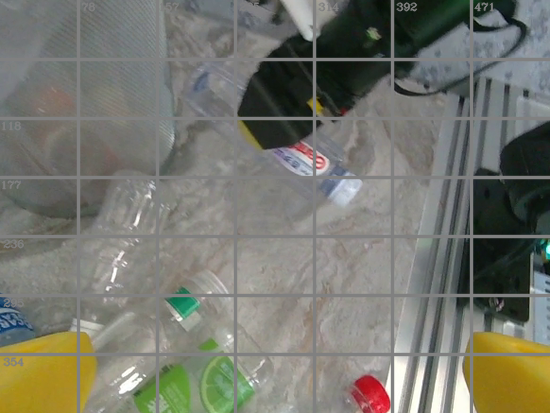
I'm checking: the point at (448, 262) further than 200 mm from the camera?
yes
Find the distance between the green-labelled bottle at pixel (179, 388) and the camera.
270 mm
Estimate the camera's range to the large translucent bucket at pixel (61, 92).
278 mm
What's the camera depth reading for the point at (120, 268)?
327 mm
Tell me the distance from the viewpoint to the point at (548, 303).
395 mm
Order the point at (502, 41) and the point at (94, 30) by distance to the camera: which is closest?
the point at (94, 30)
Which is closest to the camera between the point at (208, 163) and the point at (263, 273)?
the point at (263, 273)
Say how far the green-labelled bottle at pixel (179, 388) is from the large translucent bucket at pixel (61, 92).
239 mm
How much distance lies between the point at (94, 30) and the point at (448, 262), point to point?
406 mm
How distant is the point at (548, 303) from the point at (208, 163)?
416 mm
